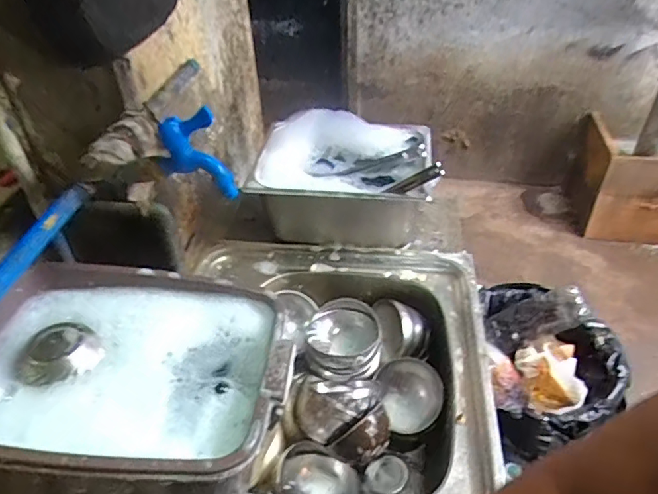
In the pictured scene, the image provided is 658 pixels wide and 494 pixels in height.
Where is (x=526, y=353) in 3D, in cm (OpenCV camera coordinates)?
(44.8, 24.1, 114.5)

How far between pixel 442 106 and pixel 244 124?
125.0 cm

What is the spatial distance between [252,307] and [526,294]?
33.48 inches

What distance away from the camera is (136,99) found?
69.3 cm

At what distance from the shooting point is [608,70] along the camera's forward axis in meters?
2.078

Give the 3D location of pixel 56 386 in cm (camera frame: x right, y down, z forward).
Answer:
(-27.7, 14.2, 51.3)

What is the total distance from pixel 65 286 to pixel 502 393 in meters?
0.815

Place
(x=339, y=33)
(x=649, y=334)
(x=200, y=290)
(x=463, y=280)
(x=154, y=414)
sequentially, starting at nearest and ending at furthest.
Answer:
(x=154, y=414), (x=200, y=290), (x=463, y=280), (x=649, y=334), (x=339, y=33)

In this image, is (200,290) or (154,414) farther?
(200,290)

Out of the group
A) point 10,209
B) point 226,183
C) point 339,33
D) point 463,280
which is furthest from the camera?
point 339,33

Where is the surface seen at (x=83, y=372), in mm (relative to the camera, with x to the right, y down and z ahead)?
(-258, 132, 529)

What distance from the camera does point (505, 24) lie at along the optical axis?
1.923 metres

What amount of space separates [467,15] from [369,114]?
52.9cm

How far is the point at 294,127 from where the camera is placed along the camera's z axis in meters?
0.949

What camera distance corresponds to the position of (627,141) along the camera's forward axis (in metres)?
2.189

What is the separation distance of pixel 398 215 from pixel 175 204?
15.07 inches

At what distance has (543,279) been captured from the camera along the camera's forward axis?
6.327ft

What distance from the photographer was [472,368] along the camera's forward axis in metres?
0.717

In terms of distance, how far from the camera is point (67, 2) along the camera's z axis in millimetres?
499

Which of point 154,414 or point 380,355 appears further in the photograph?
point 380,355

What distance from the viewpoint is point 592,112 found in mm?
2148

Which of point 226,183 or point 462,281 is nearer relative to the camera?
point 226,183

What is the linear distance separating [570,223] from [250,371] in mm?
1886
